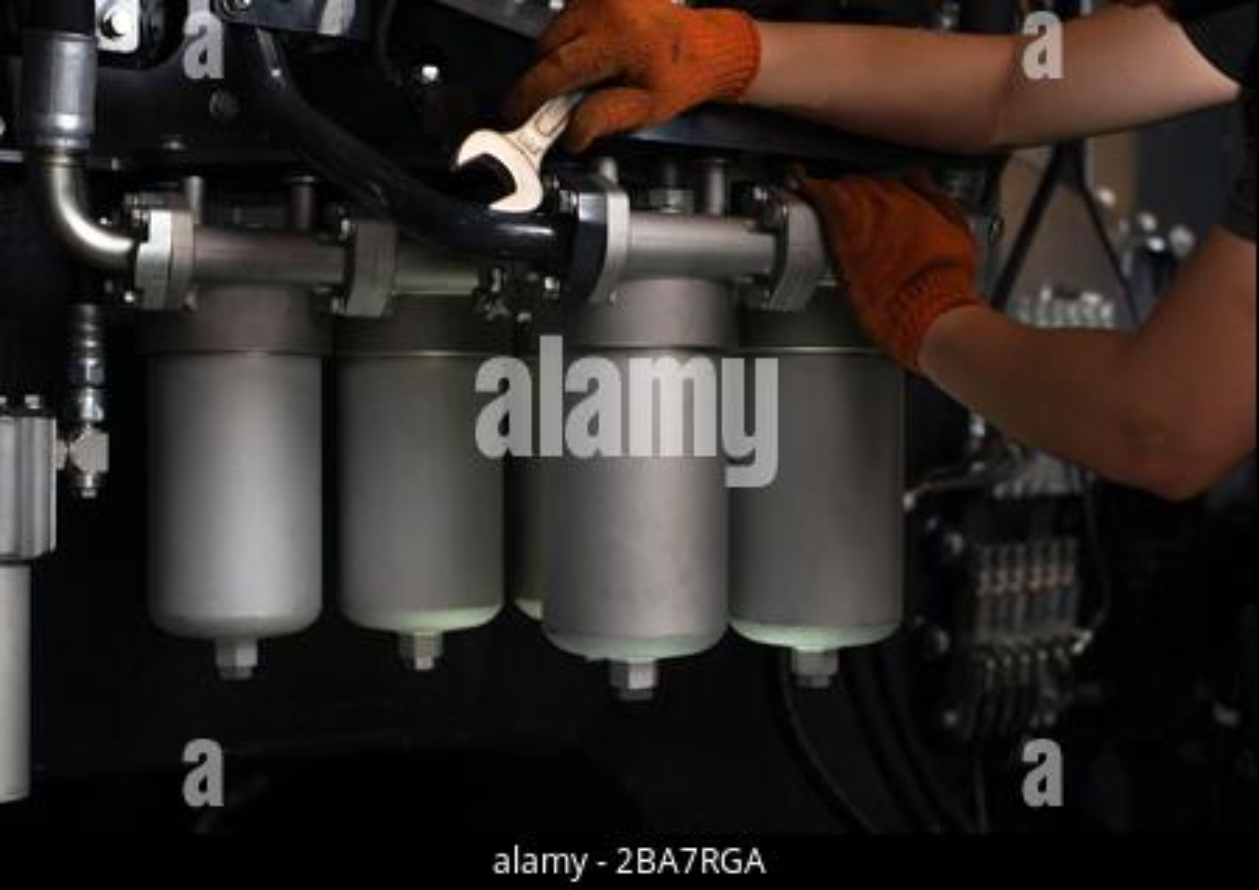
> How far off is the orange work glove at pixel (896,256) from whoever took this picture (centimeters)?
186.7 cm
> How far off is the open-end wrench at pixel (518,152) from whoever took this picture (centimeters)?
177.0 cm
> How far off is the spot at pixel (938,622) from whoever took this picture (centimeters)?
242.3 cm
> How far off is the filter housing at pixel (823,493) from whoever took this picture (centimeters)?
193.4 cm
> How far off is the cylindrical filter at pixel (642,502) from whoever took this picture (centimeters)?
185.6 cm
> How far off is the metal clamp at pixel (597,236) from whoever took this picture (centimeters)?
178.4 cm
